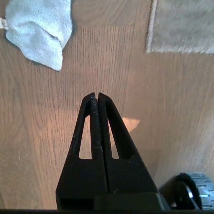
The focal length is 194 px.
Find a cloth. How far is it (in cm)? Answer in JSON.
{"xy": [39, 31], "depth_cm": 32.8}
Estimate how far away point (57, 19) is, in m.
0.33
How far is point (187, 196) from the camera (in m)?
0.52
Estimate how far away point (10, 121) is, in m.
0.49
